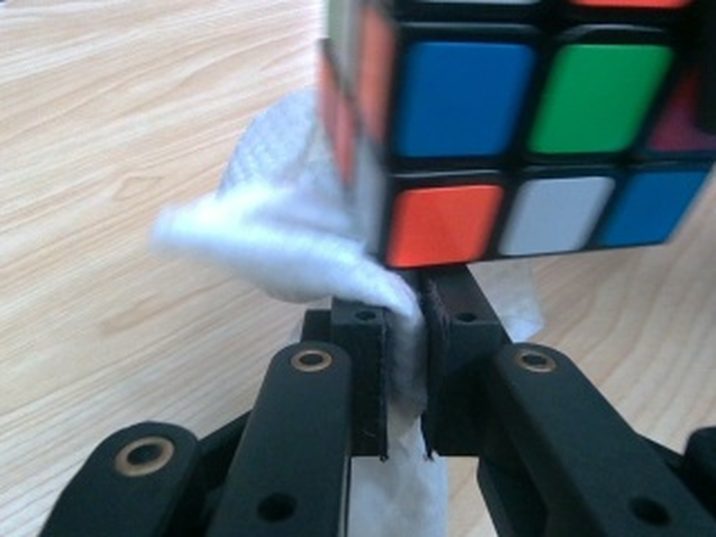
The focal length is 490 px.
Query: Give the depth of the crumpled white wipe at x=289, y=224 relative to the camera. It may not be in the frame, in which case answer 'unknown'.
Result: That's 92 mm.
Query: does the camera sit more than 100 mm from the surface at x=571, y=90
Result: No
